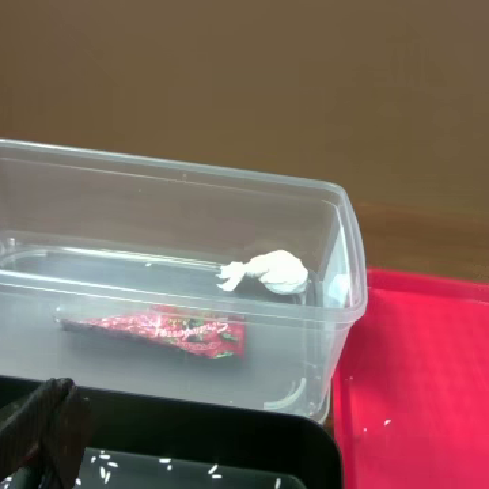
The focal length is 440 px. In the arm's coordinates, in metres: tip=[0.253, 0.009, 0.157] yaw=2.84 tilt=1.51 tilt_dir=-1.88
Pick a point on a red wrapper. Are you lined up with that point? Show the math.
Red wrapper: pixel (170, 330)
Spot straight below the gripper: below the picture
Error right in the picture: about -0.075 m
Error up in the picture: about 0.190 m
Picture right, in the arm's axes = (cos(yaw), sin(yaw)) = (cos(2.84), sin(2.84)) = (-0.955, 0.297)
Picture up, in the arm's axes = (-sin(yaw), cos(yaw)) = (-0.297, -0.955)
Move = error right * picture right + error up * picture up = -0.075 * (-0.955, 0.297) + 0.190 * (-0.297, -0.955) = (0.015, -0.204) m
New position = tip + move = (0.253, 0.009) + (0.015, -0.204) = (0.268, -0.195) m
Length of the move = sqrt(0.015^2 + (-0.204)^2) = 0.205 m
Lined up (within 0.02 m)? 0.205 >= 0.02, so no
